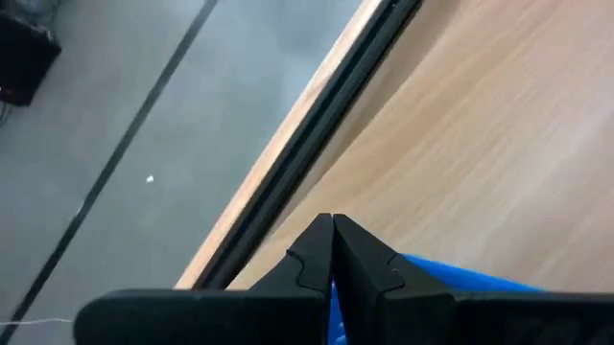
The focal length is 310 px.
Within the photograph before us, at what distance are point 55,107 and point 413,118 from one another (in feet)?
7.99

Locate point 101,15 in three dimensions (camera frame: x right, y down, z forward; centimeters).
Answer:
(-130.1, -100.1, 192.3)

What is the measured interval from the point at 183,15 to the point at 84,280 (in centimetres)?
150.9

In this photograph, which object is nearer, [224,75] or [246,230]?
[246,230]

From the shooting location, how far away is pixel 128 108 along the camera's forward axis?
1.69 metres

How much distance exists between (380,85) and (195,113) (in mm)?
1458

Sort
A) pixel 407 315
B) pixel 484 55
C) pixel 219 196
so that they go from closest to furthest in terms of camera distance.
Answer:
pixel 407 315 → pixel 484 55 → pixel 219 196

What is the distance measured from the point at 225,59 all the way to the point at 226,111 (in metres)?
0.27

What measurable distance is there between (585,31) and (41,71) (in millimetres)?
2665

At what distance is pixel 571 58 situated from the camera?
18.4cm

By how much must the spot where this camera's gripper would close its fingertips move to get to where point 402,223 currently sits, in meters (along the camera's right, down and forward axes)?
(0.051, 0.013, 0.095)

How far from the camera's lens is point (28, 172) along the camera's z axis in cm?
192.7

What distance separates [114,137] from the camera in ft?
5.53

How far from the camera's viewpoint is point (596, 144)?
0.17m

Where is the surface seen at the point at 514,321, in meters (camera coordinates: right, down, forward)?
(0.024, 0.017, 0.035)

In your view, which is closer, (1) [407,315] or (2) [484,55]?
(1) [407,315]

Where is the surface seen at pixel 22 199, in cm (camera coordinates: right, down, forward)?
(-177.3, 15.0, 190.2)

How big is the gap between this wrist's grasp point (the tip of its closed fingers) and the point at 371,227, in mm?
108

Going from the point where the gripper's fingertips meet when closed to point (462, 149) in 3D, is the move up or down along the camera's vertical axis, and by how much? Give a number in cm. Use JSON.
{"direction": "up", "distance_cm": 3.6}

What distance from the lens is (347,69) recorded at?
0.766 ft

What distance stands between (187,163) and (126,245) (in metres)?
0.54

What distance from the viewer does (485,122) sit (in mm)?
197

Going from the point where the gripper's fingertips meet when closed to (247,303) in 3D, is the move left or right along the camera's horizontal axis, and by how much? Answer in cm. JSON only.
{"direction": "left", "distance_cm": 1.7}

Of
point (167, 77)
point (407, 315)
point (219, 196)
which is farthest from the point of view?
point (167, 77)

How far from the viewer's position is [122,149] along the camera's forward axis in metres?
1.69

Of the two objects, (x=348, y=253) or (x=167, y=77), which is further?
(x=167, y=77)

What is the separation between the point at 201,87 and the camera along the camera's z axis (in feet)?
5.06
